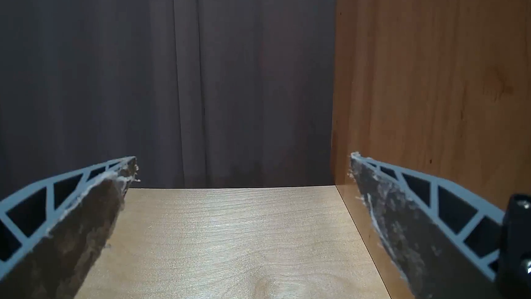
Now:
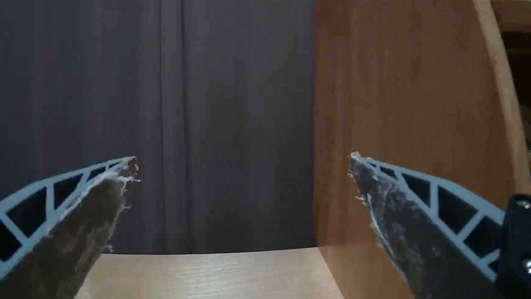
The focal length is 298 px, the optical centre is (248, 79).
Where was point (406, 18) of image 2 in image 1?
out of view
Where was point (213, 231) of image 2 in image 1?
[231, 173]
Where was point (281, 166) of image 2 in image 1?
[301, 108]
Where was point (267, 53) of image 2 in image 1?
out of view
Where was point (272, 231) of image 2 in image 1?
[290, 175]
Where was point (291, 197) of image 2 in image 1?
[311, 141]
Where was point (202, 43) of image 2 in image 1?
out of view
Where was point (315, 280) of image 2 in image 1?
[330, 220]
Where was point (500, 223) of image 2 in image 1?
on the gripper
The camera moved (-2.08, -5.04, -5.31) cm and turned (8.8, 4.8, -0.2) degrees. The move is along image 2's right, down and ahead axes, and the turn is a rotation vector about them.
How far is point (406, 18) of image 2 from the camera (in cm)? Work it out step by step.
Same point in image 1: out of view, so can't triangulate
Estimated depth ≈ 22.9 cm
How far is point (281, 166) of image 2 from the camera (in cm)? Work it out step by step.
Same point in image 1: (301, 108)
Lens distortion: small
With the camera's turn undone = (301, 108) rotated by (-8.8, -4.8, 0.2) degrees = (276, 155)
Parallax in y = 155 - 166 = -11 px
Pixels from centre = 155 - 79 = 76 px
Depth = (focal length × move down - pixels from centre × move ahead) / parallax = (298 × (-5.04) - 76 × (-5.31)) / (-11) = (-1501.92 - (-403.56)) / (-11) = -1098.36 / (-11) = 99.9 cm
